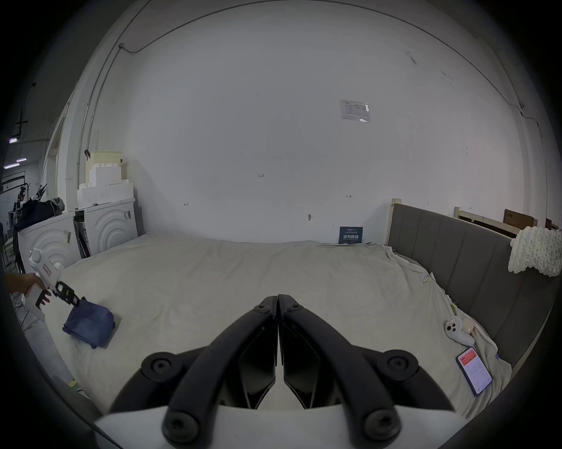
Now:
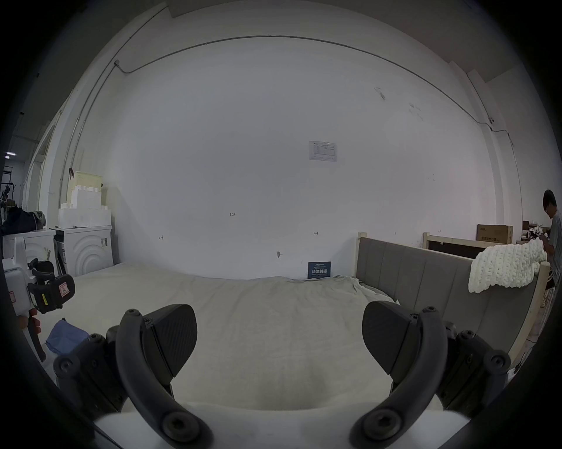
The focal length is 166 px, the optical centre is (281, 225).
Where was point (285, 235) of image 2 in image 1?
[317, 197]
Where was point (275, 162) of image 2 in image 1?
[305, 121]
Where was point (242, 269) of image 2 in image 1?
[272, 232]
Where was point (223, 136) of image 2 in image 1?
[247, 96]
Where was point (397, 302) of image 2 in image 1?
[431, 274]
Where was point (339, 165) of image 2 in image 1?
[373, 126]
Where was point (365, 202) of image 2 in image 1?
[399, 167]
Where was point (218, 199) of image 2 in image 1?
[245, 161]
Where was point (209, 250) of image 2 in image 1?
[236, 214]
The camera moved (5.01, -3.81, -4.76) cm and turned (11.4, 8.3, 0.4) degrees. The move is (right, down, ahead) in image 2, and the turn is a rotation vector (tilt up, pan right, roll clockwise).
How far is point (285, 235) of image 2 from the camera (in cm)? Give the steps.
Same point in image 1: (317, 197)
Lens distortion: small
Without the rotation = (317, 197) rotated by (-11.4, -8.3, -0.4) degrees = (292, 230)
Disparity in x = 292 - 285 = 7 px, too small to triangulate
Depth by eye ≈ 120.7 cm
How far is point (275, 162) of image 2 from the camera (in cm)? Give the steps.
Same point in image 1: (305, 121)
Lens distortion: too large to triangulate
Depth by eye ≈ 118.8 cm
